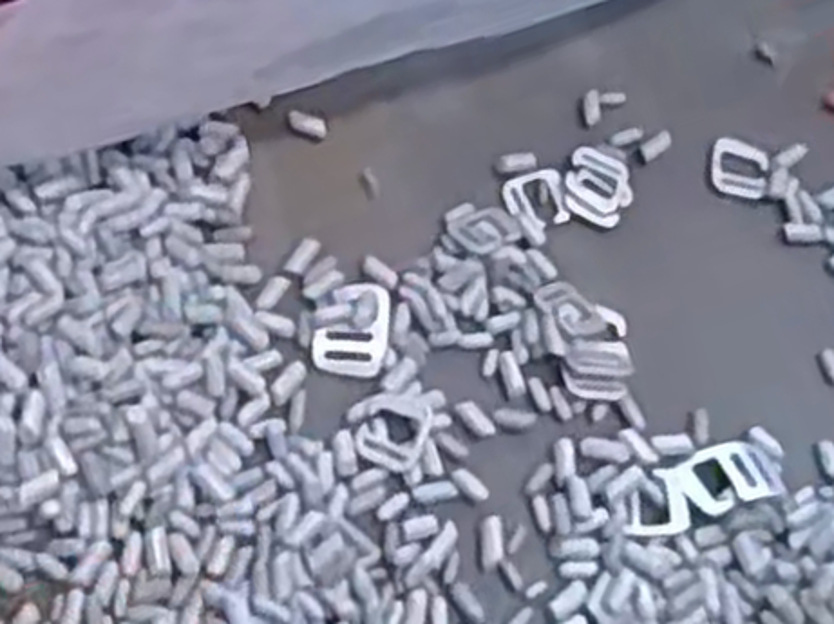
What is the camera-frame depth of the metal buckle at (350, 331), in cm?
60.4
